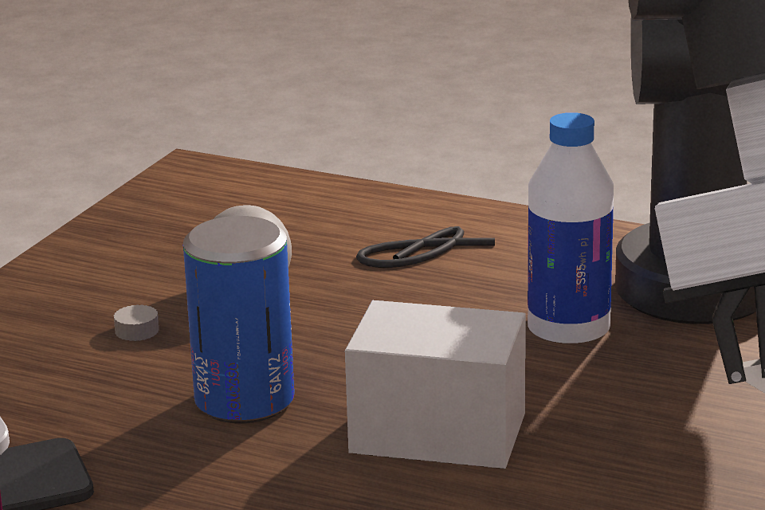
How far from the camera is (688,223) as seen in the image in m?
0.90

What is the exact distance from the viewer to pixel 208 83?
3866 mm

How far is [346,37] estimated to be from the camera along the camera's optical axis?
408.9 cm

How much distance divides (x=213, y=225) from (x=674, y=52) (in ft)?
1.08

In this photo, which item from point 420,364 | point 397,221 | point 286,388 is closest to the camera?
point 420,364

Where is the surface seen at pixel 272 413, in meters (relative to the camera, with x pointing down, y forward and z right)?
(0.103, 1.311, -0.071)

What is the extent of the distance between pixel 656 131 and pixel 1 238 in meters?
1.99

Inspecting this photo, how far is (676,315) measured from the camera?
141.9cm

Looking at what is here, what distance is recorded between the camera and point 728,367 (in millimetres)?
907

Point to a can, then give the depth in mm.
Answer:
(239, 318), 1274 mm

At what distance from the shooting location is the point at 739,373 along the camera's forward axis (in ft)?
2.97

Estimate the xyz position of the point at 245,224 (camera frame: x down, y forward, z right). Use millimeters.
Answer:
(-20, 1299, -88)

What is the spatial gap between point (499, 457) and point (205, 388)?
0.20 metres

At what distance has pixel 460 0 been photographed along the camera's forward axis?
429.4 cm

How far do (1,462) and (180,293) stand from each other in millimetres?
267

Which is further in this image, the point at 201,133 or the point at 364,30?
the point at 364,30

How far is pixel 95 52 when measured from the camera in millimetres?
4043

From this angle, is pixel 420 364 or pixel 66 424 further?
pixel 66 424

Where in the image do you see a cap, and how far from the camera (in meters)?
(136, 323), 1.417 meters
